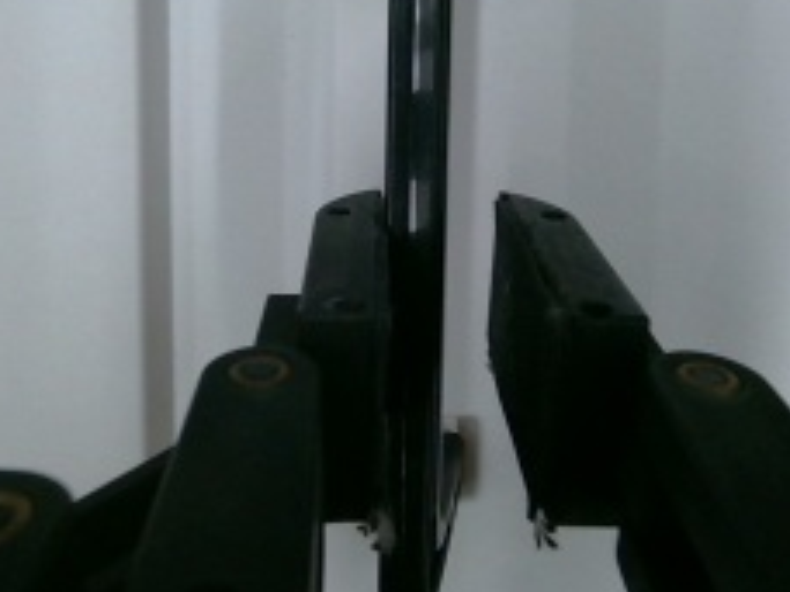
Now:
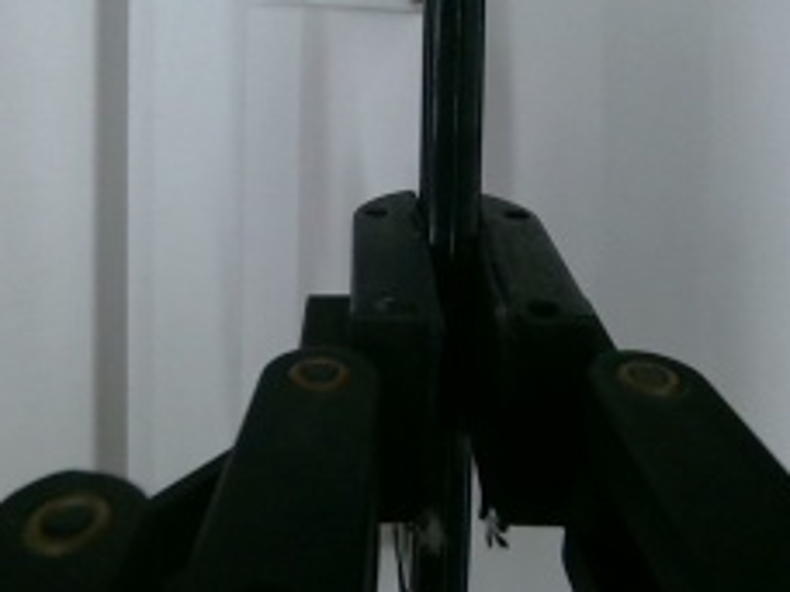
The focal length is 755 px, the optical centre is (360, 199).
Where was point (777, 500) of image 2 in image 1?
on the gripper
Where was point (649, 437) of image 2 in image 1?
on the gripper
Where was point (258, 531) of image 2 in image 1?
on the gripper
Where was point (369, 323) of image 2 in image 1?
on the gripper
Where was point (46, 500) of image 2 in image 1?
on the gripper
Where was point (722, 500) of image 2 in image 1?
on the gripper
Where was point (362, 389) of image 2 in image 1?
on the gripper
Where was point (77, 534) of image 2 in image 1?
on the gripper
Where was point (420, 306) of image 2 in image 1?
on the gripper
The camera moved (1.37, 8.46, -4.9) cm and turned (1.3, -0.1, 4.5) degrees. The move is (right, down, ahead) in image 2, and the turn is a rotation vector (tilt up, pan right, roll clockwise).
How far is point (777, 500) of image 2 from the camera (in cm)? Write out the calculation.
In image 1: it moves with the camera, so can't triangulate
Estimated depth ≈ 5.6 cm
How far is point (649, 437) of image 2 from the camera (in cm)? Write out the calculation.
In image 1: it moves with the camera, so can't triangulate
Estimated depth ≈ 6.3 cm
